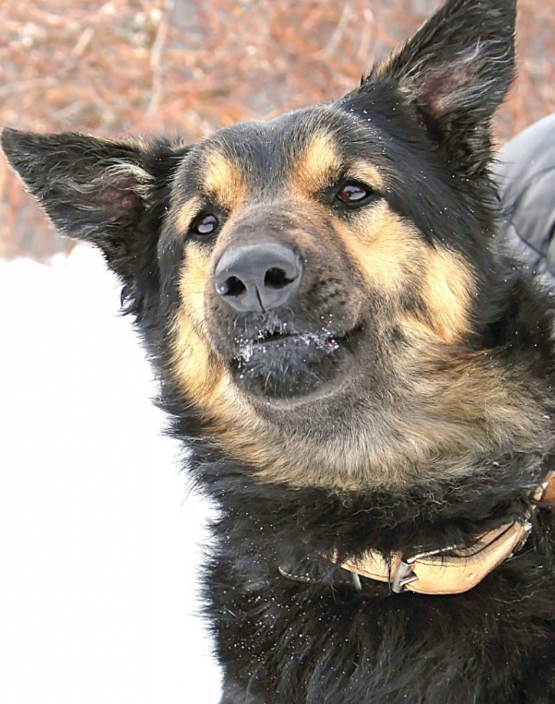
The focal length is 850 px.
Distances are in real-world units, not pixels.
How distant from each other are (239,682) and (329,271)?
3.72 feet

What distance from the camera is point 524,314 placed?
247cm

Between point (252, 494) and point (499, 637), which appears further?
point (252, 494)

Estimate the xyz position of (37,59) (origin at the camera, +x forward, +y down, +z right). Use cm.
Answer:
(740, -255, -209)

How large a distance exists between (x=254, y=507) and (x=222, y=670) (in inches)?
18.4

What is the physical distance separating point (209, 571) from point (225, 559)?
9 cm

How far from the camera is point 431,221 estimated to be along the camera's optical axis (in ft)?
8.20

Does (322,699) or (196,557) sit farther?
(196,557)

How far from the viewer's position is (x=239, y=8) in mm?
7376

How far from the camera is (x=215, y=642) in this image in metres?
2.43

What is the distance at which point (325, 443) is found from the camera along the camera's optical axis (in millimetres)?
2479

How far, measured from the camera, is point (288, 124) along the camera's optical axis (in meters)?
2.63

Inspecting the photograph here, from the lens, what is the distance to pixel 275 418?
2.45 meters

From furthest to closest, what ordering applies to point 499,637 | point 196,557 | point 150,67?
point 150,67 → point 196,557 → point 499,637

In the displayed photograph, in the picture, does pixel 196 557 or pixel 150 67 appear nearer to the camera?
pixel 196 557

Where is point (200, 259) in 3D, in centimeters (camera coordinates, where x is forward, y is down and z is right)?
(264, -29, -24)

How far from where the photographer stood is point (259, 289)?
208 centimetres

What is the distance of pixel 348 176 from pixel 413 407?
708mm

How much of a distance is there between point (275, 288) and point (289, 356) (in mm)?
197

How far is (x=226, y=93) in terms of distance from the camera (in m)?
7.74

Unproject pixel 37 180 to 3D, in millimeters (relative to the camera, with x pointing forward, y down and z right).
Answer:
(2683, -541, -757)

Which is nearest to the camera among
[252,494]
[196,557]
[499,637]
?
[499,637]

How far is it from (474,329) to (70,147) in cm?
138
